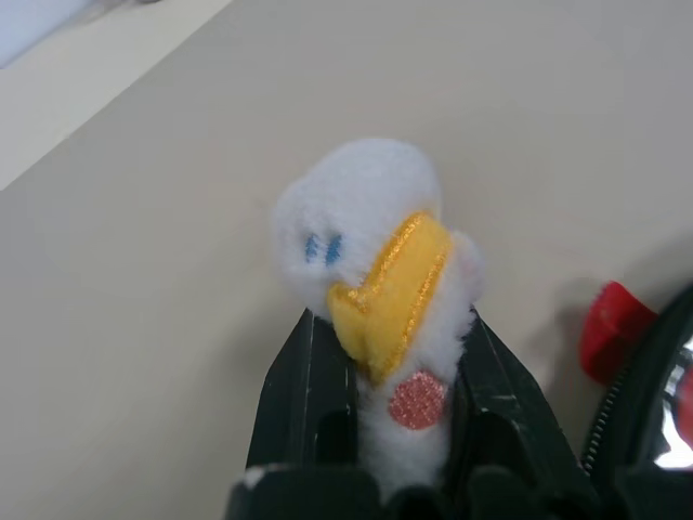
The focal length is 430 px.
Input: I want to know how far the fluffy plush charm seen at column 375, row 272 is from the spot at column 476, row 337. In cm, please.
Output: 2.2
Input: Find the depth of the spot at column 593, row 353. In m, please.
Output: 0.119
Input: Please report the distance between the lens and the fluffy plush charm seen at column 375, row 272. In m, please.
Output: 0.068
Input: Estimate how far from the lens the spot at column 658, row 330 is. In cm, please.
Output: 10.8
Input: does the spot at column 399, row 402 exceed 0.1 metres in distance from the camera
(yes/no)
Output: no
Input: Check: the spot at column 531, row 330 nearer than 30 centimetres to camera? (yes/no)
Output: yes
